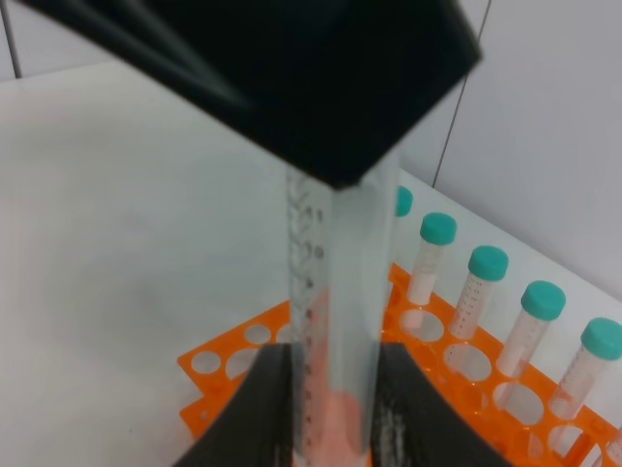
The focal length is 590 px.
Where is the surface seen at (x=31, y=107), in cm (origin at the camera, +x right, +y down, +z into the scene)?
(-28.8, -13.0, 61.2)

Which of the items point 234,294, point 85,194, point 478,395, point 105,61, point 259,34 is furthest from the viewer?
point 105,61

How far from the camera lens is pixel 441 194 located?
1.939ft

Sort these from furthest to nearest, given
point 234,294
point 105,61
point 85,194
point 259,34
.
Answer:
point 105,61 → point 85,194 → point 234,294 → point 259,34

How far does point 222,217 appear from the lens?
1.686 ft

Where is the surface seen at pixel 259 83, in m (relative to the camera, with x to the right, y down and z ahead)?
(-0.006, -0.017, 0.067)

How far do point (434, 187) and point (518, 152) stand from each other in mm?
105

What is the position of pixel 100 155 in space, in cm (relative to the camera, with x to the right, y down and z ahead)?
(-20.0, -7.4, 56.2)

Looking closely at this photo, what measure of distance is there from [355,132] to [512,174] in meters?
0.481

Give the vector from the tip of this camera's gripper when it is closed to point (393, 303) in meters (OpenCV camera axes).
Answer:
(0.056, 0.021, 0.315)

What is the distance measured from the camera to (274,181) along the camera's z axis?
56.3 centimetres

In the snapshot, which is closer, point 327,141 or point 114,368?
point 327,141

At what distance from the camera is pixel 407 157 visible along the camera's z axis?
0.607m

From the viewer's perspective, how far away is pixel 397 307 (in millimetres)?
428

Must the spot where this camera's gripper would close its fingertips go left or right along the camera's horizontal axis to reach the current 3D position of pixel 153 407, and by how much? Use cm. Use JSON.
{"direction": "left", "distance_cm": 3.3}

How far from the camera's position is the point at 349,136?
2.85 inches

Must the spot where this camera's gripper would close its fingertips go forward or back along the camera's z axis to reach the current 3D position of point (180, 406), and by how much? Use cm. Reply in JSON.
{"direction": "forward", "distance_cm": 24.9}

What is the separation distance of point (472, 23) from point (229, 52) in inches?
18.64

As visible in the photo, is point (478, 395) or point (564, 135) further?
point (564, 135)

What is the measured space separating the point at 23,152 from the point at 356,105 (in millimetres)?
556

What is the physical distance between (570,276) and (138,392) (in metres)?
0.473

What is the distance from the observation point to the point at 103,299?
0.428 metres

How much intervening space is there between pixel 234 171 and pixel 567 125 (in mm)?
293

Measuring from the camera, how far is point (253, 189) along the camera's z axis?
1.804 ft

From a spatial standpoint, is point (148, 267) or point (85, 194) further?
point (85, 194)

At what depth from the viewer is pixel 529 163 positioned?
0.504 meters

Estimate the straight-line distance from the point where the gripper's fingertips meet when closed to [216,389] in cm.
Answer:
24.1
